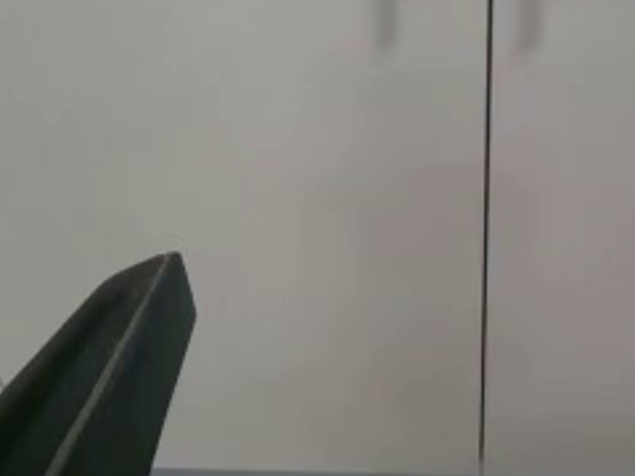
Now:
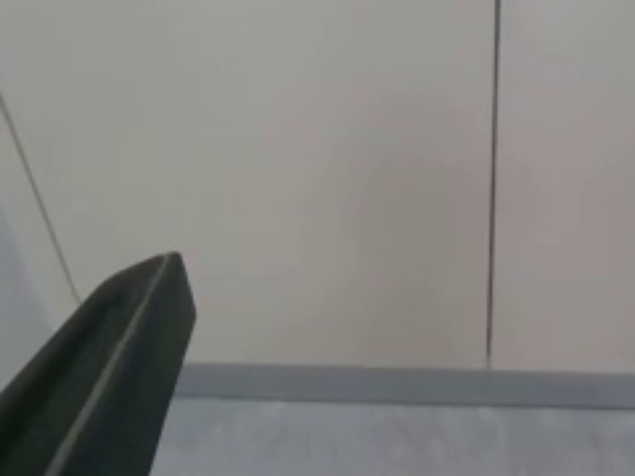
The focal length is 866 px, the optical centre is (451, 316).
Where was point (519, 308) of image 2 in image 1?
[517, 412]
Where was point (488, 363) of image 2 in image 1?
[481, 469]
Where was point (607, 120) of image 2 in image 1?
[619, 216]
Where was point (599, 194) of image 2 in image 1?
[609, 295]
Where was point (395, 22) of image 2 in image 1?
[365, 108]
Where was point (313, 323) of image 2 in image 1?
[281, 428]
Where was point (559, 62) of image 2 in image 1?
[563, 152]
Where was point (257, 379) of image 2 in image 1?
[224, 475]
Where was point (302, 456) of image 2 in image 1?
out of view
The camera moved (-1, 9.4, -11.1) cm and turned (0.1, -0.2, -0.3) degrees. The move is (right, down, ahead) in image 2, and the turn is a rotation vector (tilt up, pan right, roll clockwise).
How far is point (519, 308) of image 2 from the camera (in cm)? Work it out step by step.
Same point in image 1: (517, 412)
Lens distortion: small
Without the rotation = (517, 412) rotated by (-0.1, 0.2, 0.3) degrees = (520, 414)
Parallax in y = 414 − 308 = 106 px
Pixels from centre = 414 − 316 = 98 px
Depth = (focal length × move down − pixels from centre × move ahead) ÷ parallax = (866 × 9.4 − 98 × (-11.1)) ÷ 106 = (8140.4 − (-1087.8)) ÷ 106 = 9228.2 ÷ 106 = 87.1 cm
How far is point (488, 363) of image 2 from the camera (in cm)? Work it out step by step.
Same point in image 1: (481, 469)
Lens distortion: small
Without the rotation = (481, 469) rotated by (-0.1, 0.2, 0.3) degrees = (483, 471)
Parallax in y = 471 − 363 = 108 px
Pixels from centre = 471 − 316 = 155 px
Depth = (focal length × move down − pixels from centre × move ahead) ÷ parallax = (866 × 9.4 − 155 × (-11.1)) ÷ 108 = (8140.4 − (-1720.5)) ÷ 108 = 9860.9 ÷ 108 = 91.3 cm
